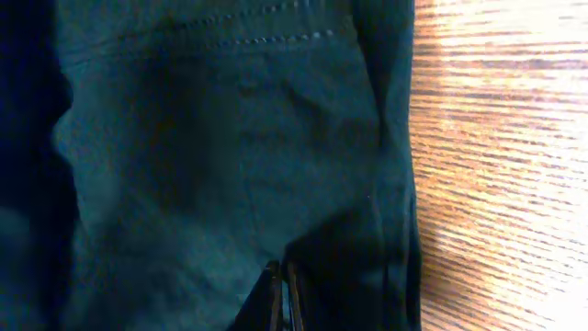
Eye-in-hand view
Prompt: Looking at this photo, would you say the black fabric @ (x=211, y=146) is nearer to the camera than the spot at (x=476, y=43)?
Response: no

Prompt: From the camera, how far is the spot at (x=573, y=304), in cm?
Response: 6.5 centimeters

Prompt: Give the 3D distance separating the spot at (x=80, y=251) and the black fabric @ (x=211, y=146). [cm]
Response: 13.2 centimeters

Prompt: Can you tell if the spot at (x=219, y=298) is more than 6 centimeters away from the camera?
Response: yes

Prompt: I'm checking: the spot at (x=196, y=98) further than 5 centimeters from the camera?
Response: yes

